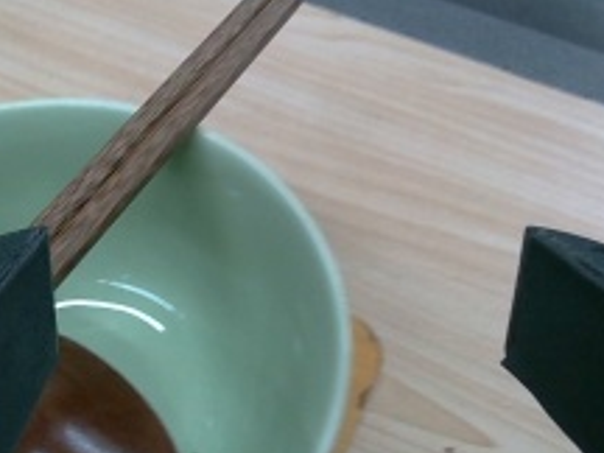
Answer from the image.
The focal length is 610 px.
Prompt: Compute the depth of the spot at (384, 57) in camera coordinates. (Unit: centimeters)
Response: Estimated at 30.0 cm.

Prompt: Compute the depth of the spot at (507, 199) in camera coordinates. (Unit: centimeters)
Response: Estimated at 25.3 cm.

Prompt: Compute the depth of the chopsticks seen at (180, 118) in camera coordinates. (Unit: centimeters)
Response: Estimated at 14.4 cm.

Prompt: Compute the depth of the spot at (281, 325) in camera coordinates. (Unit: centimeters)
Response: Estimated at 14.3 cm.

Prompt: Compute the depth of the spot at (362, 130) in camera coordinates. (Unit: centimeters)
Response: Estimated at 26.5 cm.

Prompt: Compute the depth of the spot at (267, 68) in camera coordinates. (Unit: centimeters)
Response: Estimated at 28.1 cm.

